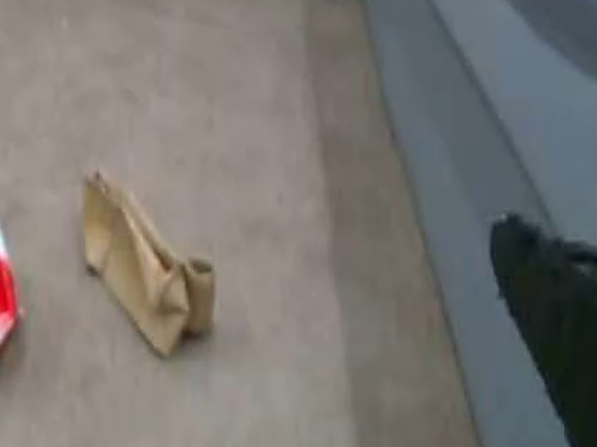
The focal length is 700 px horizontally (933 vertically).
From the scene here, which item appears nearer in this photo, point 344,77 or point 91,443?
point 91,443

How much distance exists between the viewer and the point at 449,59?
2.805 ft

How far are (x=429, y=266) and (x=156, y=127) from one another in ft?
1.260

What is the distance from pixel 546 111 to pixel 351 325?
0.251 meters

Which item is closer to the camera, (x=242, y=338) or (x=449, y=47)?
(x=242, y=338)

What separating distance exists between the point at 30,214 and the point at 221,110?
0.376m

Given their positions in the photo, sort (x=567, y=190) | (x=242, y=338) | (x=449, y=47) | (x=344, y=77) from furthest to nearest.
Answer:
1. (x=344, y=77)
2. (x=449, y=47)
3. (x=242, y=338)
4. (x=567, y=190)

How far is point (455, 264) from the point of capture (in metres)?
0.769

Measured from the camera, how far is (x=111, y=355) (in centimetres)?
61.1

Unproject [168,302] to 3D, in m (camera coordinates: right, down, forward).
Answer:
(-0.118, 0.053, 0.618)

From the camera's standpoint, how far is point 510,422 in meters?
0.591

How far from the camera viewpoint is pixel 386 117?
1.160 m

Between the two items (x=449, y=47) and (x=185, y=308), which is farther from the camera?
(x=449, y=47)

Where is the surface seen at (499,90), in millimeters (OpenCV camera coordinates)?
(176, -91, 684)

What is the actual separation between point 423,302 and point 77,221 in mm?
388

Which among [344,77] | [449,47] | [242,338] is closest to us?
[242,338]

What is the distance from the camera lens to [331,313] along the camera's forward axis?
74.8 cm

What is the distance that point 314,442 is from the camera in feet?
1.989

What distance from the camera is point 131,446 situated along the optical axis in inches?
21.42

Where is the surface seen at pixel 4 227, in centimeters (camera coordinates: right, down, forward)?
(-31.3, 0.2, 70.0)

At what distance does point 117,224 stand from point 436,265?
373mm

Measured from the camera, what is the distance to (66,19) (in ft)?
3.790

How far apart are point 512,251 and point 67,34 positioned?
109.0 centimetres
